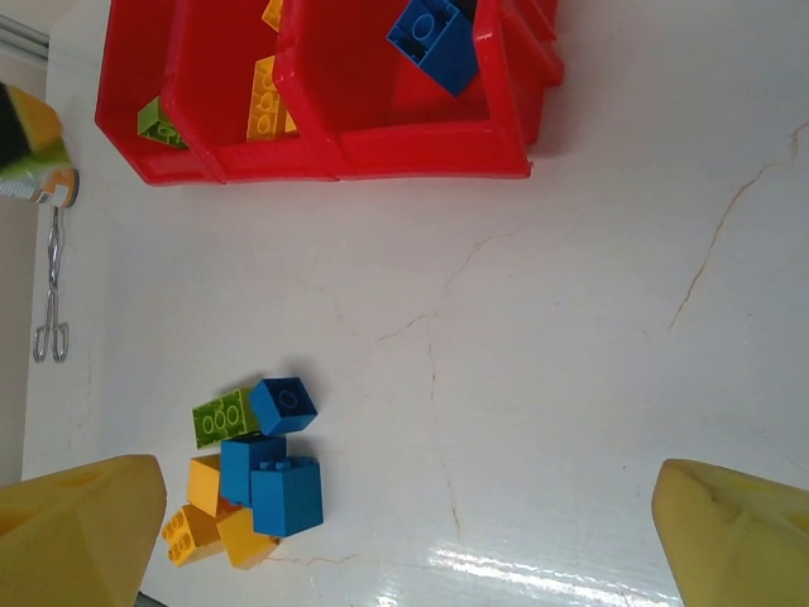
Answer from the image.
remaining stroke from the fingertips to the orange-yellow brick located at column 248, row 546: 15 centimetres.
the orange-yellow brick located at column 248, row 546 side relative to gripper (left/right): Left.
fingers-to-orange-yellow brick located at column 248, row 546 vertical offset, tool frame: Down by 22 centimetres.
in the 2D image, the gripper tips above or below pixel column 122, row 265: Below.
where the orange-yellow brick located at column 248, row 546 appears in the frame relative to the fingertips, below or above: Below.
